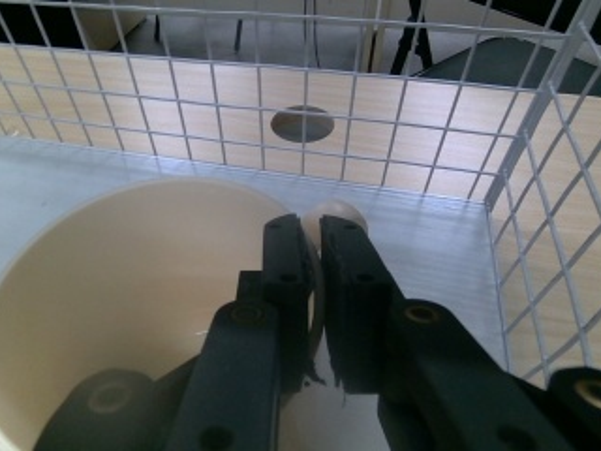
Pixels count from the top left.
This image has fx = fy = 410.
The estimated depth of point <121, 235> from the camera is 16.7 centimeters.
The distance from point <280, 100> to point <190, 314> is 22.6 centimeters.
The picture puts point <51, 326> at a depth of 13.7 centimeters.
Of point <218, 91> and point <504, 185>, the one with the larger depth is point <218, 91>.
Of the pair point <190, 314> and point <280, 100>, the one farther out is point <280, 100>.
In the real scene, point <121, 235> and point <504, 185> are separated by 19.6 centimeters, point to point.
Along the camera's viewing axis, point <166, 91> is 35.3 centimeters out.
